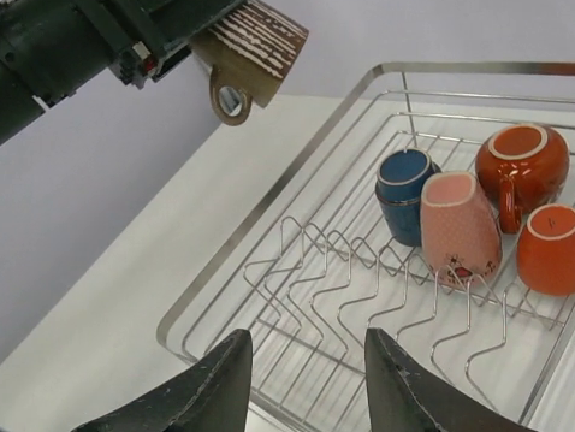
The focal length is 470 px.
**Held up as a printed transparency and seen from its printed side, which side of the beige cup seen at x=252, y=48 would the pink cup seen at x=460, y=229 be on, right or left?**
right

**If the robot finishes with the beige cup seen at x=252, y=48 and moves on to the pink cup seen at x=460, y=229, is its sideways motion in the image to the left or right?**
right

**If you crop this photo from the top edge downward, is the beige cup seen at x=252, y=48 the last of the two to be cut away, compared with the dark blue cup seen at x=401, y=216?**
no

